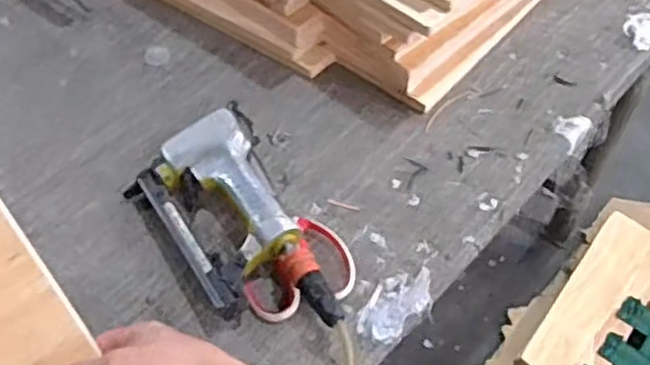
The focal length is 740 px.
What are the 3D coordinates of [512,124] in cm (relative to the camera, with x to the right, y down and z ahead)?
(20.0, -6.2, 78.8)

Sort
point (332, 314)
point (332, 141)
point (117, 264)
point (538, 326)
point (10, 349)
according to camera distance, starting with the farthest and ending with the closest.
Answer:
1. point (538, 326)
2. point (332, 141)
3. point (117, 264)
4. point (332, 314)
5. point (10, 349)

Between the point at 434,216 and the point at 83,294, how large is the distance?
13.24 inches

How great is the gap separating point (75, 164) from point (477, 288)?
73.9 cm

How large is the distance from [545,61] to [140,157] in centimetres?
46.3

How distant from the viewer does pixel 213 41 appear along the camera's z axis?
87.0 centimetres

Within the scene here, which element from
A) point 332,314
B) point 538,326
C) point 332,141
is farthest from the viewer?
point 538,326

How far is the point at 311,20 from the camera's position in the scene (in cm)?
82.4

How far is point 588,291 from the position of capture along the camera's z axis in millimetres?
1202

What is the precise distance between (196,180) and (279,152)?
0.316 ft

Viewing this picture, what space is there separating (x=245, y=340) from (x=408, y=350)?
1.933 feet

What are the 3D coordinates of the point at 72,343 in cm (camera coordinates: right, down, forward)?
(-18.0, 11.5, 52.9)

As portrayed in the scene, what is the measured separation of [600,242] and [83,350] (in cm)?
97.2

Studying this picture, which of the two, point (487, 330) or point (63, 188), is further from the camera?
point (487, 330)

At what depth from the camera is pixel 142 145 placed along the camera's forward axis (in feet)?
2.547

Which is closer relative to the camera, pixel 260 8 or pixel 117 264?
pixel 117 264

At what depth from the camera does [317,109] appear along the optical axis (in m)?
0.809

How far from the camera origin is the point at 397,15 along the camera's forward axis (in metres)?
0.724

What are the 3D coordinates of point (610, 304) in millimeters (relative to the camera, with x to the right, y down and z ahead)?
(459, 197, 1187)

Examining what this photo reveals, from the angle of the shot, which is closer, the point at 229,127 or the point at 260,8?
the point at 229,127

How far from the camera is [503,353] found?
1.170 metres

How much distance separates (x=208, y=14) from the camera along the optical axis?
2.886 feet

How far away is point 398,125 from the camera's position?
0.790 meters
